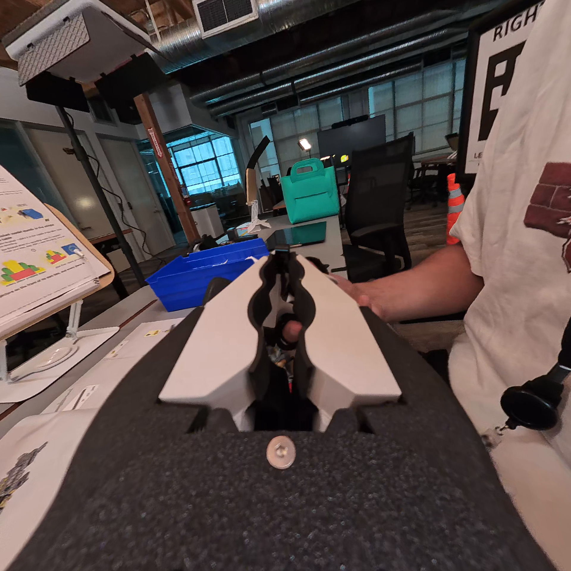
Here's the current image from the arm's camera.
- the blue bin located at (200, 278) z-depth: 23.3 inches
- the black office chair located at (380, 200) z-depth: 49.1 inches
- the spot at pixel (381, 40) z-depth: 160.4 inches
